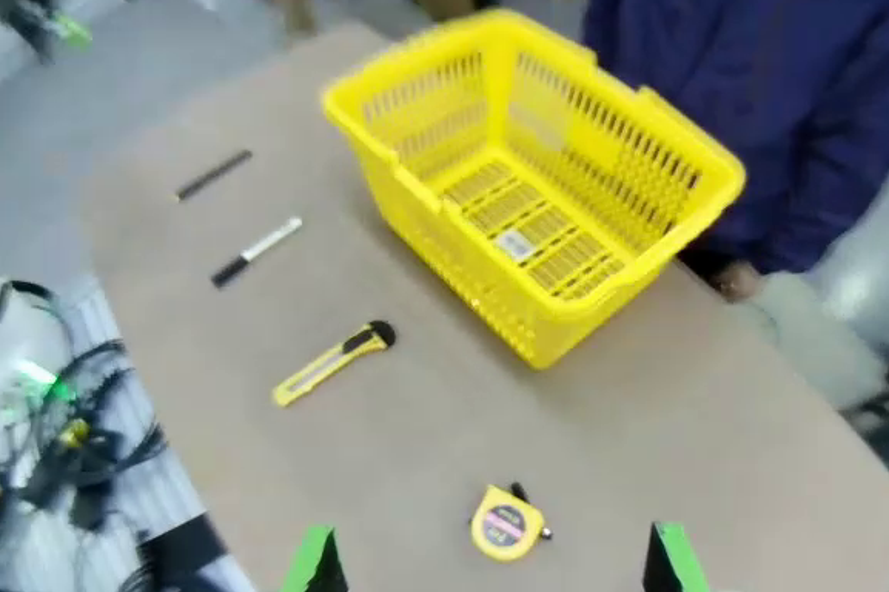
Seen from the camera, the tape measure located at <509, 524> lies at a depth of 49cm.
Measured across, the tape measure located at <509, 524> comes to 6cm.
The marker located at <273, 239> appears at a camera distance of 65cm.
